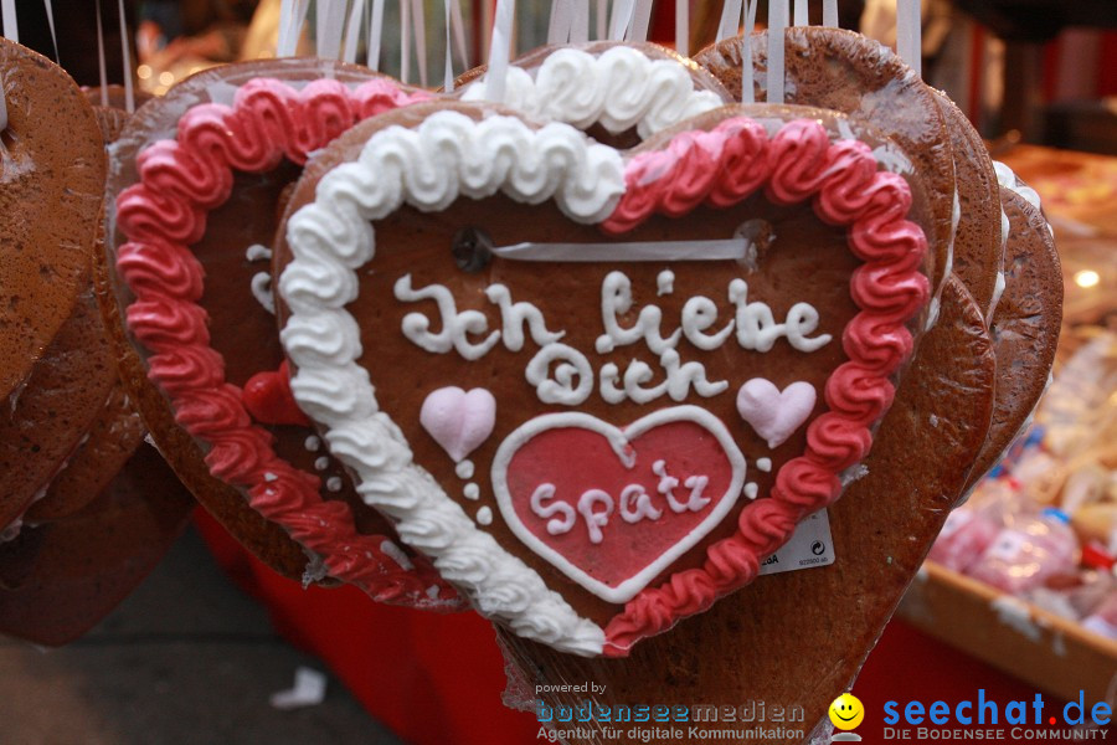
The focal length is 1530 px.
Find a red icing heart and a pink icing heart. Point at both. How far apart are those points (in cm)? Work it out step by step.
Red icing heart: at (617, 493), depth ≈ 47.7 cm
Pink icing heart: at (459, 419), depth ≈ 45.1 cm
Difference across the image ≈ 5.3 cm
Depth difference = 47.7 - 45.1 = 2.6 cm
Total distance = √(difference across the image² + depth difference²) = √(5.3² + 2.6²) = 5.9 cm
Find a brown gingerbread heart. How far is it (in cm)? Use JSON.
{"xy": [633, 312], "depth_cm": 45.9}
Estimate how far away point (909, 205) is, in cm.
45.6
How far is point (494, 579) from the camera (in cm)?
47.0
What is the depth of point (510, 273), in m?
0.45
